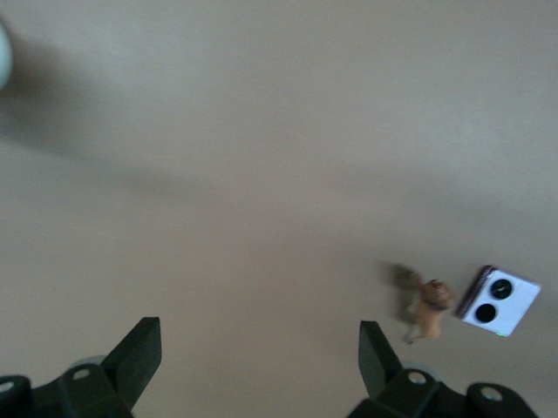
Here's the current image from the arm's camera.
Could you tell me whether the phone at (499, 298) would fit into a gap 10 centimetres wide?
Yes
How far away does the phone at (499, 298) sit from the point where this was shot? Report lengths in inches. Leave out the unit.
17.5
